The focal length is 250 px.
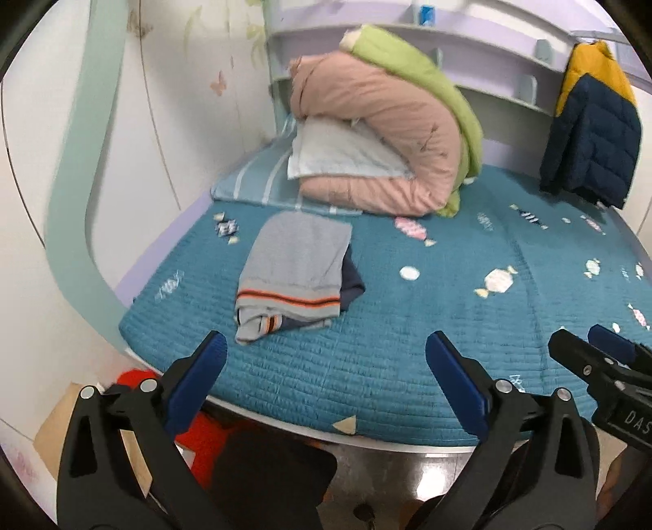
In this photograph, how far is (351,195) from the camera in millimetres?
665

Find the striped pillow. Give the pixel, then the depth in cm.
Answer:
(253, 179), 75.2 cm

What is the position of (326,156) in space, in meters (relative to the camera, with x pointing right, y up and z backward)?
(0.000, 0.286, -0.634)

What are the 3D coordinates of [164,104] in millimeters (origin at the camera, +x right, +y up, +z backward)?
(-432, 419, -460)

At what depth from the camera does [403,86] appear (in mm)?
518

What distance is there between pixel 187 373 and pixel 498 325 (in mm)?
533

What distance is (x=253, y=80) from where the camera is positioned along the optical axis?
0.808m

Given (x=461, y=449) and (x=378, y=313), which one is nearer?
(x=461, y=449)

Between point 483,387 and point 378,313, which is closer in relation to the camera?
point 483,387

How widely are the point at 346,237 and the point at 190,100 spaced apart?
24.34 inches

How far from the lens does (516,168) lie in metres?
0.973

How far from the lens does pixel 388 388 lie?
35.2 centimetres

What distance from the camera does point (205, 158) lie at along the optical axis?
0.692 meters

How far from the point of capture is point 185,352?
397 mm

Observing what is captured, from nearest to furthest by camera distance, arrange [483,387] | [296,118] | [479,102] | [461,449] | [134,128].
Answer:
[483,387] → [461,449] → [134,128] → [296,118] → [479,102]

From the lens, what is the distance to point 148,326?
42.5 cm

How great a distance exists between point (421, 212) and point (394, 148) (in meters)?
0.193

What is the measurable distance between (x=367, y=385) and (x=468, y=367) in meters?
0.323

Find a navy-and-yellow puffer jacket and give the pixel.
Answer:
(590, 135)

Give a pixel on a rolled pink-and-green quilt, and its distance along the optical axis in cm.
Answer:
(414, 115), 52.7 cm
